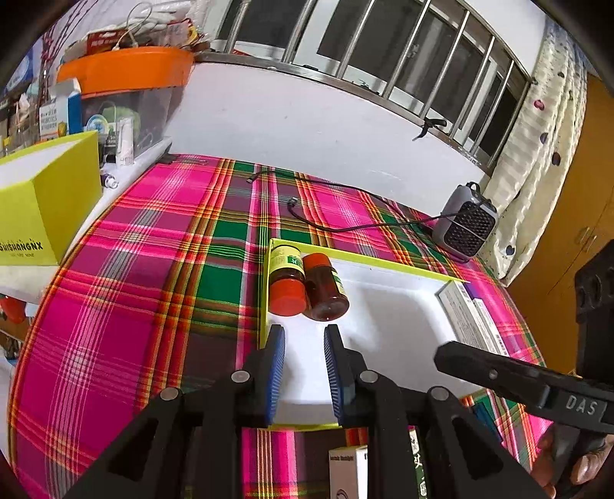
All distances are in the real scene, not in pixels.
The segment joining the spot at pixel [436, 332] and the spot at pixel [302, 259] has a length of 0.17 m.
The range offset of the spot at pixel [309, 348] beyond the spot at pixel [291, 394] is 0.03 m.
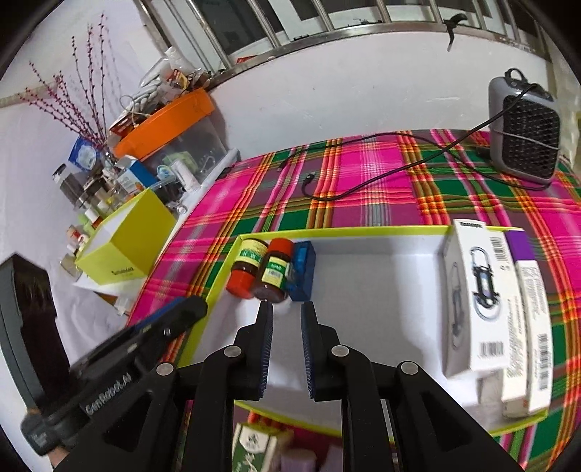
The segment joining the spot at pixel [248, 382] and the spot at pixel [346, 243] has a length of 0.15 m.
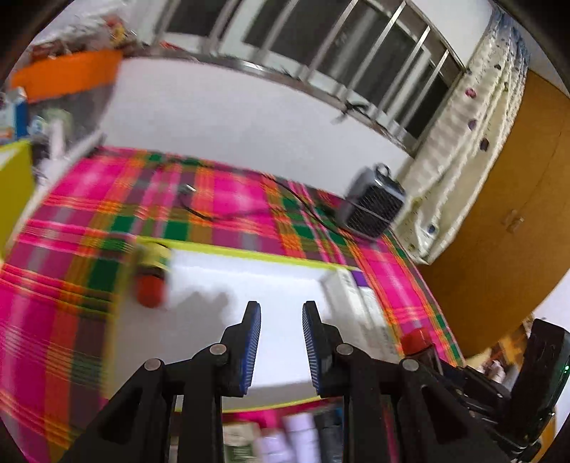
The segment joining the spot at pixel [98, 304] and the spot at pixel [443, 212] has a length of 1.04 m.
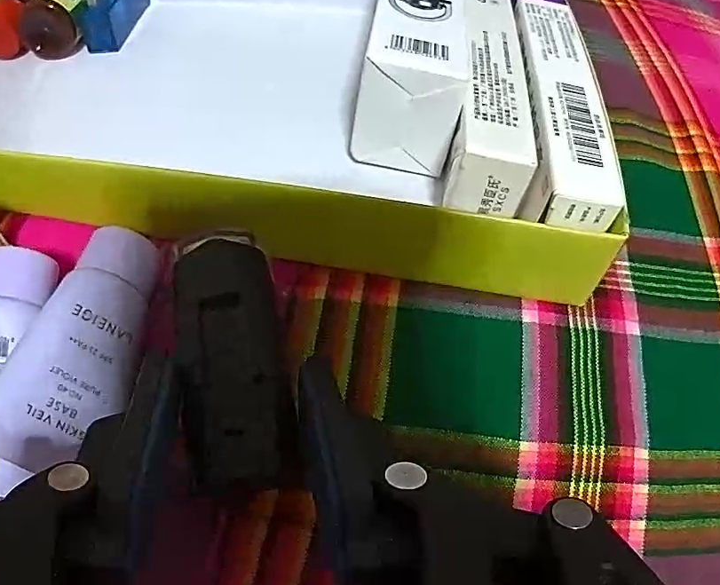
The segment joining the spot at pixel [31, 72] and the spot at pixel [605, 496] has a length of 0.28 m.
